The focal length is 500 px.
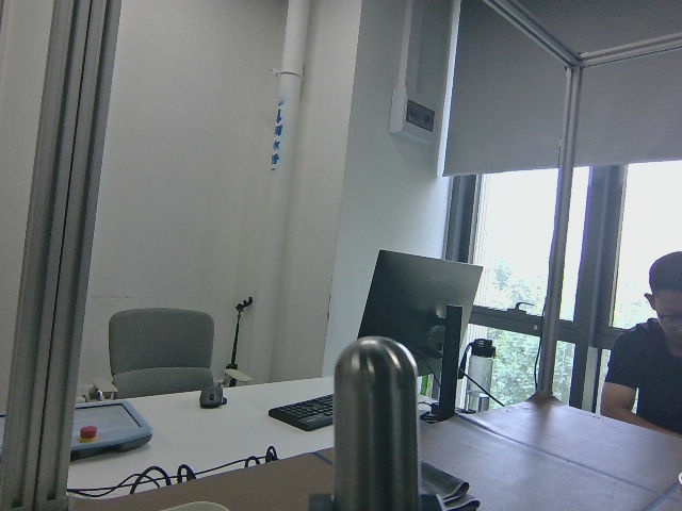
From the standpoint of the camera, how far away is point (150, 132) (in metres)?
2.540

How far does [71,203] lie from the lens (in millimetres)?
532

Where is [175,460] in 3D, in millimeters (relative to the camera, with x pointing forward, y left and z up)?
(957, 321, -391)

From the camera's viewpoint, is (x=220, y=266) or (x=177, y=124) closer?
(x=177, y=124)

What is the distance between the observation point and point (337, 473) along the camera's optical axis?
0.410ft

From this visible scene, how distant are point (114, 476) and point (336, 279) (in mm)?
1694

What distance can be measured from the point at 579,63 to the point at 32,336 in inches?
54.06

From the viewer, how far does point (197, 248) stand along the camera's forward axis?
9.096ft

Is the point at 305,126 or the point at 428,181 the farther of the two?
the point at 428,181

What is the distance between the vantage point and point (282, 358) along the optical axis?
269.3 centimetres

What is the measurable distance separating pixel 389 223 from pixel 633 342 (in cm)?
139.2

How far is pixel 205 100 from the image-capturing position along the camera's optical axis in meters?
2.721

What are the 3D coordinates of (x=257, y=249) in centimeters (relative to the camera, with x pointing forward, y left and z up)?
(287.9, 48.9, 5.0)

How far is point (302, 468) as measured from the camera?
745 mm

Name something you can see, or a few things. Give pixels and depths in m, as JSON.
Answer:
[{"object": "black keyboard", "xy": [305, 411], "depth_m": 1.296}, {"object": "black computer monitor", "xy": [421, 305], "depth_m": 1.239}]

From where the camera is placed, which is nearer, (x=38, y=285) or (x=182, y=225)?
(x=38, y=285)

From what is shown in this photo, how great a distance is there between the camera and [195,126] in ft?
8.849

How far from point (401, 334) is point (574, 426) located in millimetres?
439
